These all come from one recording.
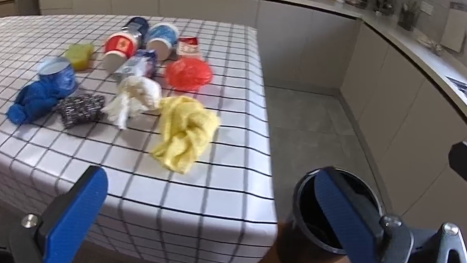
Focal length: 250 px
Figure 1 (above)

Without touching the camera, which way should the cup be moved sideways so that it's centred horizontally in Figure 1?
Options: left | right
right
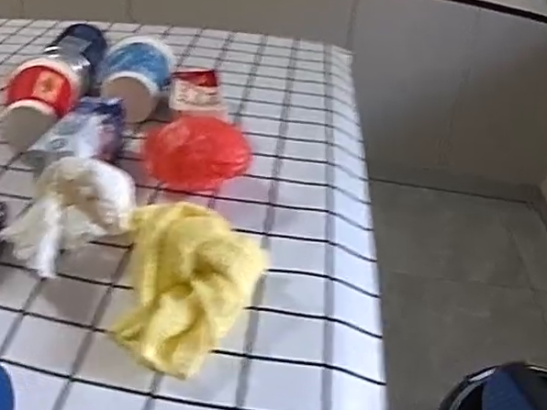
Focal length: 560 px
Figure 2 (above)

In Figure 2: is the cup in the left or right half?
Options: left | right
left
